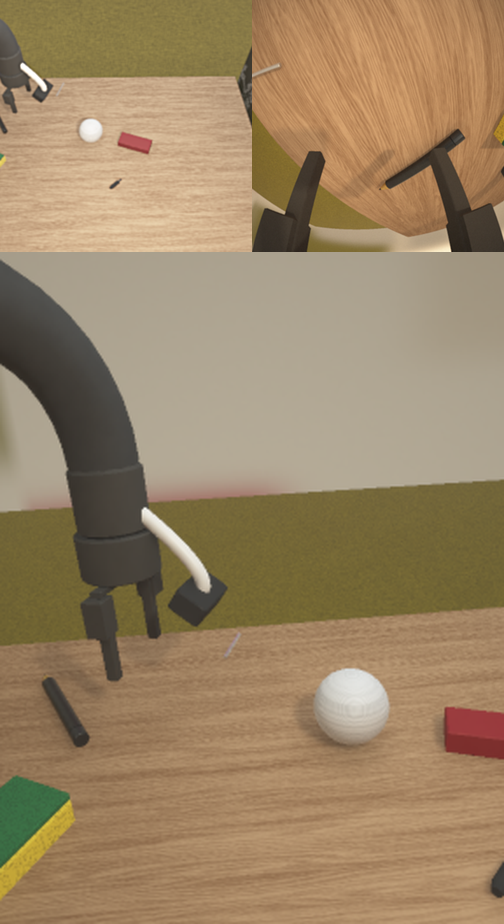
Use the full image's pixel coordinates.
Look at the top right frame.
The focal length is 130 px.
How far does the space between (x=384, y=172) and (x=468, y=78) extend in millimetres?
154

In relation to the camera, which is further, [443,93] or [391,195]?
[391,195]

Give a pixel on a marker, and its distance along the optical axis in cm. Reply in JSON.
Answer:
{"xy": [423, 161], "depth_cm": 14.6}

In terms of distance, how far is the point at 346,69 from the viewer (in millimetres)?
97

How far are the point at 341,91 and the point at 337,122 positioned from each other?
32mm

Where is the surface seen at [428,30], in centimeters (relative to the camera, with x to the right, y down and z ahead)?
(4.0, -7.5, 7.9)

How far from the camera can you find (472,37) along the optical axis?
77 mm

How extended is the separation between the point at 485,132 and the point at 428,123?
0.324 feet

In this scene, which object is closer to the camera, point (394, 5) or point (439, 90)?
point (394, 5)

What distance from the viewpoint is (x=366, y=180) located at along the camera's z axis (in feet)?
0.611

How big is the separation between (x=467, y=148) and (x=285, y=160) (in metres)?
1.793

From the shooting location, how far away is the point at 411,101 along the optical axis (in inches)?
4.51

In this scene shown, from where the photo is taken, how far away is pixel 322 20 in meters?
0.072

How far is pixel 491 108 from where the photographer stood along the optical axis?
4.64 inches

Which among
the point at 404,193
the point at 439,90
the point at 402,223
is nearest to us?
the point at 439,90

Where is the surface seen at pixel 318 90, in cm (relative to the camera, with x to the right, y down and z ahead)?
(-5.3, -3.2, 10.6)

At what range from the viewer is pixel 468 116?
12.4cm

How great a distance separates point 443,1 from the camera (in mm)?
62
